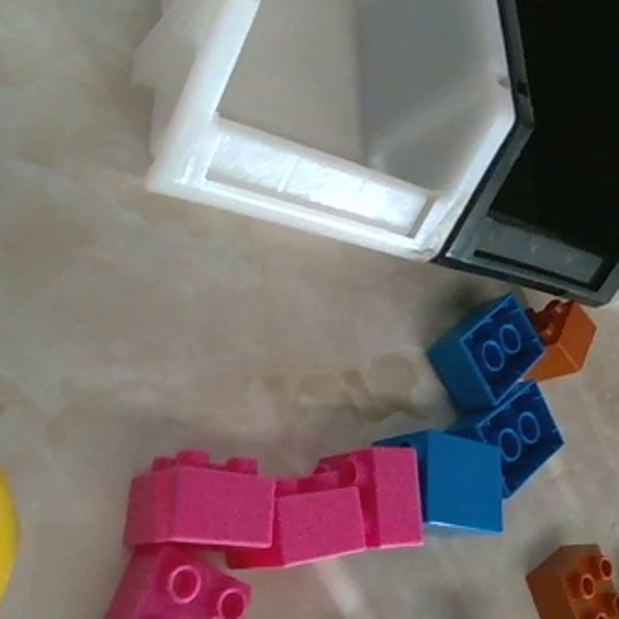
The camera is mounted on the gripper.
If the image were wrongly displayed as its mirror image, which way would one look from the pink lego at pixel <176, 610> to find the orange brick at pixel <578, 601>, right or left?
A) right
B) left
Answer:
B
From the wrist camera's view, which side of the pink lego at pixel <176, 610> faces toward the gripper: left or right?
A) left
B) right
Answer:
B
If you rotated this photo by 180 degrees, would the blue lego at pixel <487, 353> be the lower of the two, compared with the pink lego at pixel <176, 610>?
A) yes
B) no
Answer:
A
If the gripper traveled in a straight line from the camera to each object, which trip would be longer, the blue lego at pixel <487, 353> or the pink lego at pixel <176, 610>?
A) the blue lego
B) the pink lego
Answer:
A
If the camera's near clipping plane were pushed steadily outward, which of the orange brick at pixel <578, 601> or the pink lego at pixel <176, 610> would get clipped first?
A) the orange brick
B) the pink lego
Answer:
B
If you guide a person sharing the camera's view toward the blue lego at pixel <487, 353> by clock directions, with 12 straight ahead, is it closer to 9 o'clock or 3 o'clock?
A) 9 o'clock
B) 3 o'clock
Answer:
B
